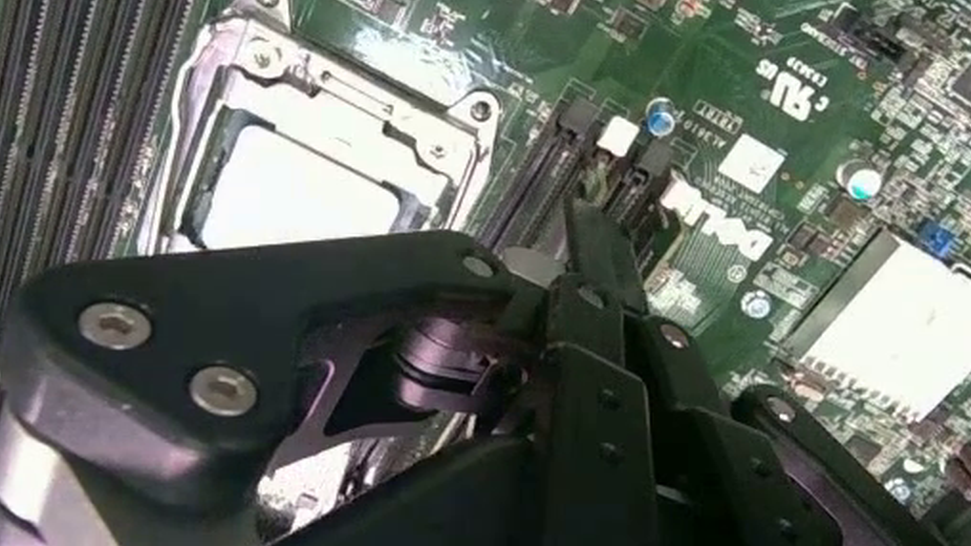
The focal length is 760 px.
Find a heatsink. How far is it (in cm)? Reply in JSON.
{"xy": [899, 319], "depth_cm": 20.4}
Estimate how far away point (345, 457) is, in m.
0.244
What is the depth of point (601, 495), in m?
0.079
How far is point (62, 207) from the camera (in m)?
0.201
